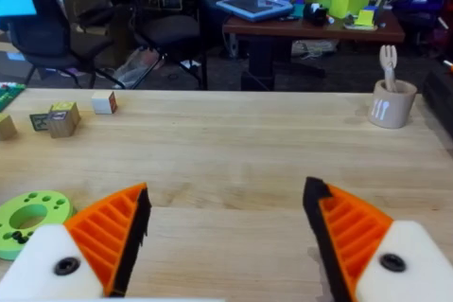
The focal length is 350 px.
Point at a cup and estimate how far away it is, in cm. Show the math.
Pixel: (387, 103)
Edge pixels: (382, 127), (398, 81)
Span in the image = √((398 - 382)² + (127 - 81)²) = 49 px
Real span ≈ 7.9 cm
Distance = focal length × real span / span in the image = 350 × 7.9 / 49 = 56.4 cm
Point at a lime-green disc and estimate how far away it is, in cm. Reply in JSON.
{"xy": [26, 219], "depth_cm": 39.6}
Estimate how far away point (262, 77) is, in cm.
161.9
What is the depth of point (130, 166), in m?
0.49
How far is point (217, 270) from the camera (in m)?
0.35
